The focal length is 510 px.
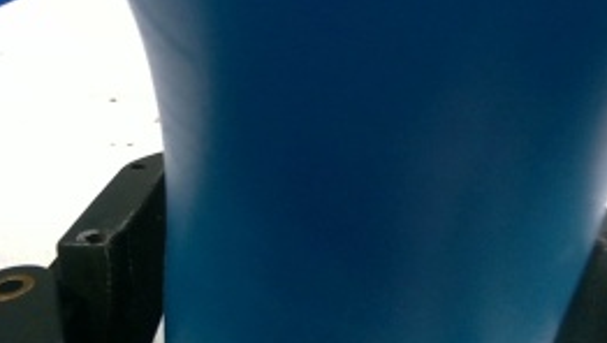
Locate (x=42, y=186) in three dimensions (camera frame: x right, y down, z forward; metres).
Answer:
(-0.109, 0.006, 0.205)

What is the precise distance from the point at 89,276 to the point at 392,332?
0.137 ft

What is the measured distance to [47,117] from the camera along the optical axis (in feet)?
0.797

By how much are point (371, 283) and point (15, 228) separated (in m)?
0.173

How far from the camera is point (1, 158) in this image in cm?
21.7

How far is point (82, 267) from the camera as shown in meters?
0.069

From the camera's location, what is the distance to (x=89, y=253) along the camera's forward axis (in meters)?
0.069

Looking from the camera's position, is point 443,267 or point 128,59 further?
point 128,59

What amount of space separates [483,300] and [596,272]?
0.023m

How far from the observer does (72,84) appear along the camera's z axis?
26.8 centimetres

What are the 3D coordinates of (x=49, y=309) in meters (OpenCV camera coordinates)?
(-0.032, 0.017, 0.062)

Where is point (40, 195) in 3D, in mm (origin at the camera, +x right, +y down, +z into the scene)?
(-107, 10, 200)

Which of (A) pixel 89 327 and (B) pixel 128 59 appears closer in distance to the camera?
(A) pixel 89 327

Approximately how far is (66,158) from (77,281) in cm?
16.8

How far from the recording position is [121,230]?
0.240 feet

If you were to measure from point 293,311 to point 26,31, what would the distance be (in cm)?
32.8

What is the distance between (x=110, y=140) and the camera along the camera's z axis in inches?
9.11

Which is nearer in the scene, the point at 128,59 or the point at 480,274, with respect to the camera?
the point at 480,274

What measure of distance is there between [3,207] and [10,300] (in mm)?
155

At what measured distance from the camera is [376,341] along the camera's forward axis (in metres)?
0.063

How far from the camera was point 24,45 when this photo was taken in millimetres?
300
